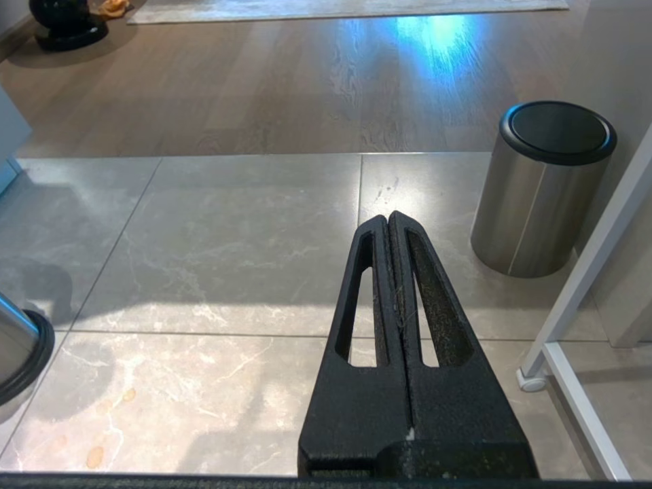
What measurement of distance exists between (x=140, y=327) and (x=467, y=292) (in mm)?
682

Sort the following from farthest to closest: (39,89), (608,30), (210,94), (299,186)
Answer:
(39,89) → (210,94) → (299,186) → (608,30)

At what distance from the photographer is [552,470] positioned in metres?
0.65

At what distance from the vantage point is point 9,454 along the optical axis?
0.78 meters

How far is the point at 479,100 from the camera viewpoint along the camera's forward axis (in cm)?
137.4

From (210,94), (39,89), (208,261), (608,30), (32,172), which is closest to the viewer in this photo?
(608,30)

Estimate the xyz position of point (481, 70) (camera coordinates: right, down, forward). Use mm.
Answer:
(545, -611, 1498)

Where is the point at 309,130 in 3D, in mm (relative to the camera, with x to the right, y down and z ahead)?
(-49, -347, 1343)

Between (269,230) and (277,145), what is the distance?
0.34m

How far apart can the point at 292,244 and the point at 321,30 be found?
1164 mm

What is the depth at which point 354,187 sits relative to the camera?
114.9cm

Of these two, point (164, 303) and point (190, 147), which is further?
point (190, 147)

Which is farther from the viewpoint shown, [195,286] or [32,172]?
[32,172]

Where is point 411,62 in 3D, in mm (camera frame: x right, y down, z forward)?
(312, -665, 1575)

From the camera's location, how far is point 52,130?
1.46 m

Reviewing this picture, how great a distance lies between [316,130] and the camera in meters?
1.34

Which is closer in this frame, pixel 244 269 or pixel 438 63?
pixel 244 269

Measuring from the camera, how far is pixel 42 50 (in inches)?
73.60

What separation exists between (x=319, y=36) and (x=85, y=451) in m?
1.60

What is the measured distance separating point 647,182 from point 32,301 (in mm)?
1149

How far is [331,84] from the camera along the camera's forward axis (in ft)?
4.96

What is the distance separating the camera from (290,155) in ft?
4.14

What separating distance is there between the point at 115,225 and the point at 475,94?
3.750 ft
